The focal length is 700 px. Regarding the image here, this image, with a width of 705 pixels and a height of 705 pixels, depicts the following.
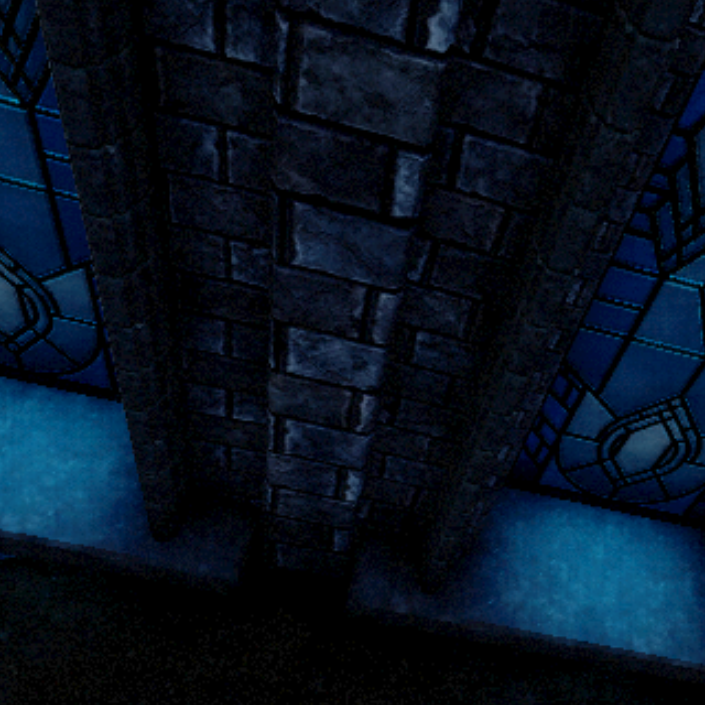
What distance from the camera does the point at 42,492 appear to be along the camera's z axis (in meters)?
3.45

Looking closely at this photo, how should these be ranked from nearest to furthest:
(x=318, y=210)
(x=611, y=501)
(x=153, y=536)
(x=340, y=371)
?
1. (x=318, y=210)
2. (x=340, y=371)
3. (x=153, y=536)
4. (x=611, y=501)

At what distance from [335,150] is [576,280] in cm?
80

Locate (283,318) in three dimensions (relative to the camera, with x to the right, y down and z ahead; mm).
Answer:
(-215, -94, 2551)

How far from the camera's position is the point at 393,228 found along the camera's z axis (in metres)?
2.22

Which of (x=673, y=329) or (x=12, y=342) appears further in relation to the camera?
(x=12, y=342)

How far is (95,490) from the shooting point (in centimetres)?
348

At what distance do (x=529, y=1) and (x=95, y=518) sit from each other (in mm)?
2755

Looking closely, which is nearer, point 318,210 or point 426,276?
point 318,210

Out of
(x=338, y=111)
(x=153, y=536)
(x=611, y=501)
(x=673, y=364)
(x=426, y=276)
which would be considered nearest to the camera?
(x=338, y=111)

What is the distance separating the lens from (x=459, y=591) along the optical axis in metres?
3.26

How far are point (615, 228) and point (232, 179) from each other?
1145 millimetres

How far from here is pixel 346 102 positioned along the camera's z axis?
79.1 inches

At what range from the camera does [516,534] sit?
348 centimetres

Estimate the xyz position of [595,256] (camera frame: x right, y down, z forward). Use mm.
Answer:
(747, -281, 2128)

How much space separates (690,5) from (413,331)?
1.32 m

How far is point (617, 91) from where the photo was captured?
1618 millimetres

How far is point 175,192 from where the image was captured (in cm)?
240

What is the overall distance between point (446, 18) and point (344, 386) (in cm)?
130

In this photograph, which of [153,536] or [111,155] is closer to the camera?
[111,155]

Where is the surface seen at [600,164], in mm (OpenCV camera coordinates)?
(605, -440, 1723)

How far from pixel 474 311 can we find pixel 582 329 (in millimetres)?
693

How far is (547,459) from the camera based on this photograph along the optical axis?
11.3ft
